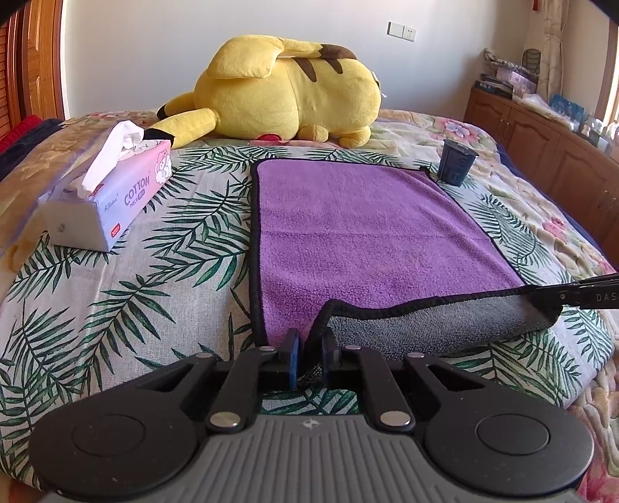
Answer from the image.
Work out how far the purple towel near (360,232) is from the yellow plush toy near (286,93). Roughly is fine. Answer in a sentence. The segment joining the purple towel near (360,232) and the yellow plush toy near (286,93) has a length of 14 in.
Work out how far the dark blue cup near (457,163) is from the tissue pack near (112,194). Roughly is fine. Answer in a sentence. The segment joining the dark blue cup near (457,163) and the tissue pack near (112,194) has a length of 19 in.
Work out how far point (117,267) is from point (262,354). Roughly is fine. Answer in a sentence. The segment joining point (117,267) and point (262,354) has a length of 7 in.
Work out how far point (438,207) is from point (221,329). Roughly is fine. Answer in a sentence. The segment joining point (438,207) and point (221,329) has a length of 12 in.
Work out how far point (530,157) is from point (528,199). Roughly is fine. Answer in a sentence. The segment joining point (530,157) and point (528,199) has a length of 35 in.
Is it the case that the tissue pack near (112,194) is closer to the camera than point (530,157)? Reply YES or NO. YES.
